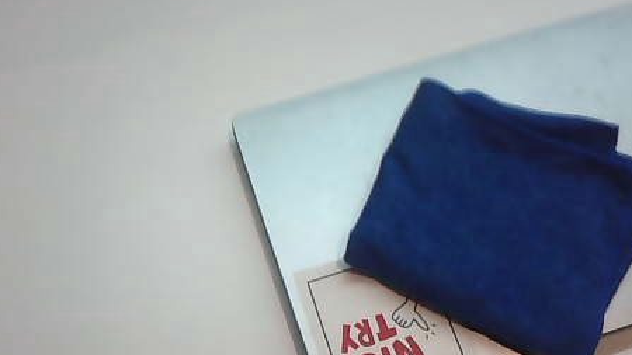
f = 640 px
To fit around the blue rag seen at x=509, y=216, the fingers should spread 0.162 m.
